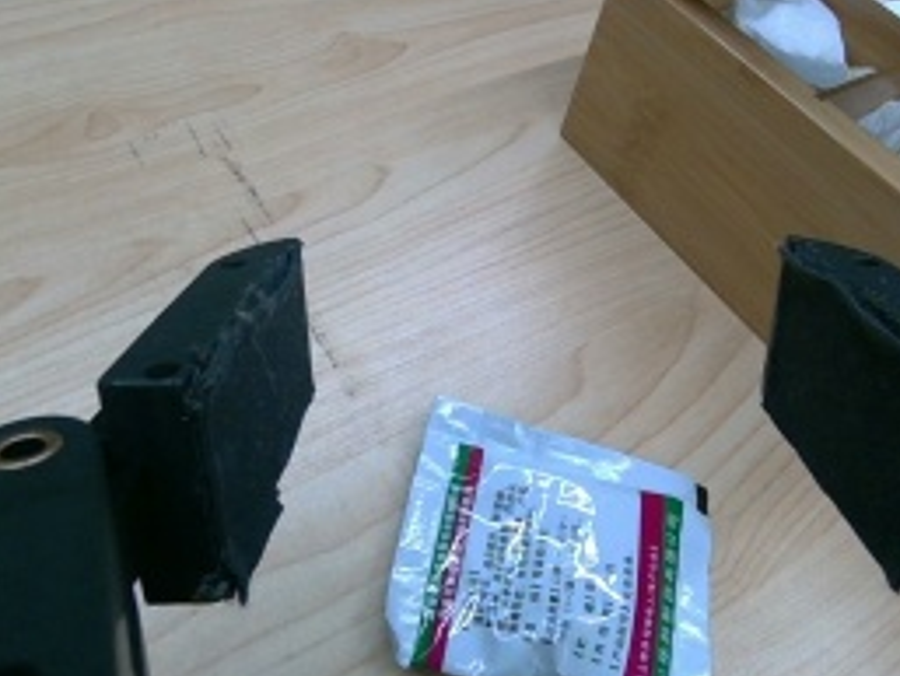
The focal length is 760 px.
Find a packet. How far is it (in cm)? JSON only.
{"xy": [555, 544], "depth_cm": 18.7}
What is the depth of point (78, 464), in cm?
6.8
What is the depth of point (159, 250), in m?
0.230
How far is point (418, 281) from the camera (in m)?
0.242
